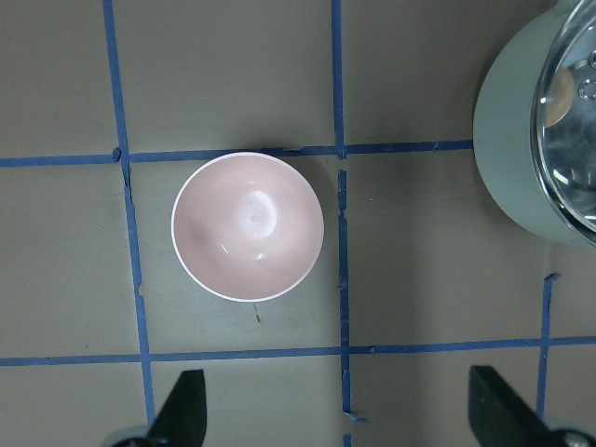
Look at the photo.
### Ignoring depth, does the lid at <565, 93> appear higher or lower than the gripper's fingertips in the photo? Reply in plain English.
In the photo, the lid at <565, 93> appears higher than the gripper's fingertips.

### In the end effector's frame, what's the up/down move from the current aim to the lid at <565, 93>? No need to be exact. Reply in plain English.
You need 153 mm up.

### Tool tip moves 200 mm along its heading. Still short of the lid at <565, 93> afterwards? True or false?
True

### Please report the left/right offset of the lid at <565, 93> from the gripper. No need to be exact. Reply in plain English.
Estimate: 235 mm to the right.

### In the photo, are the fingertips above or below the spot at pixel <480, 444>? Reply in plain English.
In the photo, the fingertips are above the spot at pixel <480, 444>.

